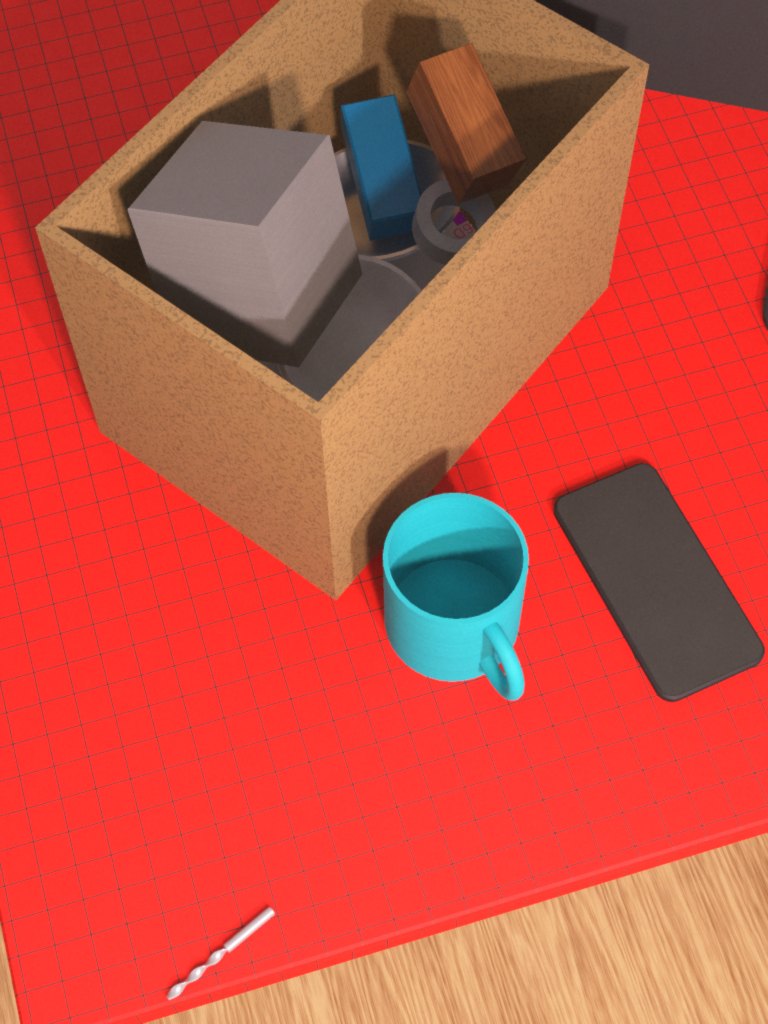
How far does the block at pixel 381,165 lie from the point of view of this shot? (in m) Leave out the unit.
1.041

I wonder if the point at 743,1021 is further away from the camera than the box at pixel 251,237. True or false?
true

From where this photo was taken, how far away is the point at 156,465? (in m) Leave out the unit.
1.080

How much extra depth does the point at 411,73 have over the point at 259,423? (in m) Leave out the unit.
0.195

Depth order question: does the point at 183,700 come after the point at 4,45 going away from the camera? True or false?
false

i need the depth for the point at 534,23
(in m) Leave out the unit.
0.986

